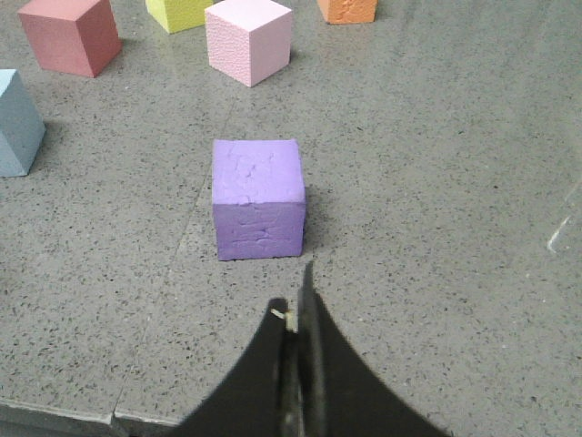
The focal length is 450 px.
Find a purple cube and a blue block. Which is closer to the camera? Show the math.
Purple cube: at (257, 179), depth ~ 28.6 cm
Blue block: at (21, 122), depth ~ 35.8 cm
Depths: 28.6 < 35.8
Closer to the camera: purple cube
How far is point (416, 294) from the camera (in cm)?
30.1
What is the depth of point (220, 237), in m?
0.294
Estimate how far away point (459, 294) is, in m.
0.303
